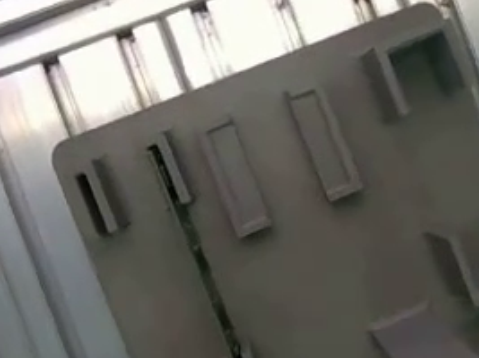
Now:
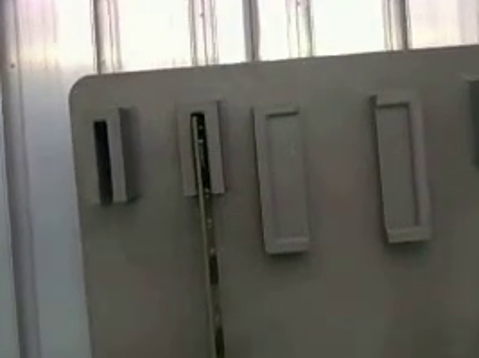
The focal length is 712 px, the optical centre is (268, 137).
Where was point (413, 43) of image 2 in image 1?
[307, 39]
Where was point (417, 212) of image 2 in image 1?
[345, 171]
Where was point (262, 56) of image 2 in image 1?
[193, 84]
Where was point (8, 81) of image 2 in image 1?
[1, 164]
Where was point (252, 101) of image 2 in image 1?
[193, 123]
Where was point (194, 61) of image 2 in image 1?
[141, 104]
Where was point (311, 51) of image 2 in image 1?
[229, 68]
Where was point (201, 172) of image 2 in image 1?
[168, 190]
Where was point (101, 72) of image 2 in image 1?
[71, 135]
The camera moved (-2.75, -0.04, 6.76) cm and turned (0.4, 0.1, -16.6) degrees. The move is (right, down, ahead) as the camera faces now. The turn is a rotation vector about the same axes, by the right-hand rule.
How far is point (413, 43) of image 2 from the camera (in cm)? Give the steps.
In image 1: (307, 39)
Lens distortion: small
Corrected for the turn = (307, 39) rotated by (-0.4, -0.1, 16.6) degrees = (331, 59)
Disparity in x = 331 − 413 = -82 px
Pixels from centre = 331 − 268 = 63 px
Depth = (focal length × move right − pixels from centre × move ahead) ÷ disparity = (712 × (-2.75) − 63 × 6.76) ÷ (-82) = (-1958 − 425.88) ÷ (-82) = -2383.88 ÷ (-82) = 29.1 cm
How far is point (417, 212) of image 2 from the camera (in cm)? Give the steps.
In image 1: (345, 171)
Lens distortion: small
Corrected for the turn = (345, 171) rotated by (-0.4, -0.1, 16.6) degrees = (330, 196)
Disparity in x = 330 − 417 = -87 px
Pixels from centre = 330 − 268 = 62 px
Depth = (focal length × move right − pixels from centre × move ahead) ÷ disparity = (712 × (-2.75) − 62 × 6.76) ÷ (-87) = (-1958 − 419.12) ÷ (-87) = -2377.12 ÷ (-87) = 27.3 cm
